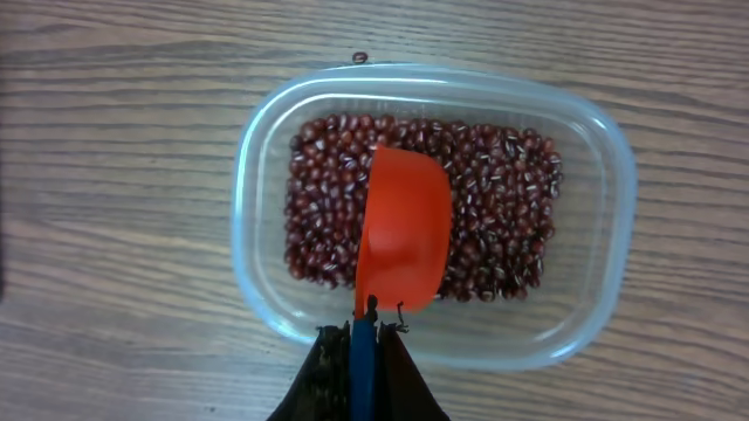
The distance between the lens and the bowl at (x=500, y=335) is 23 cm.
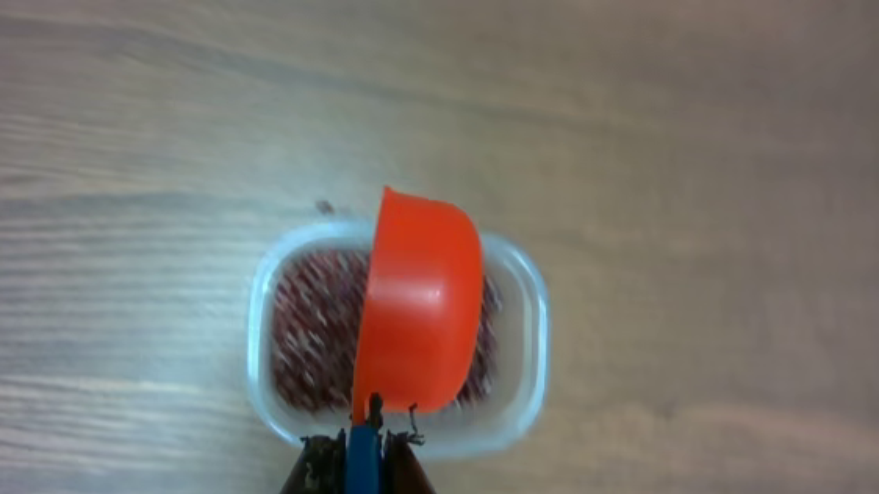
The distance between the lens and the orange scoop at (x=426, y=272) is 12 cm.
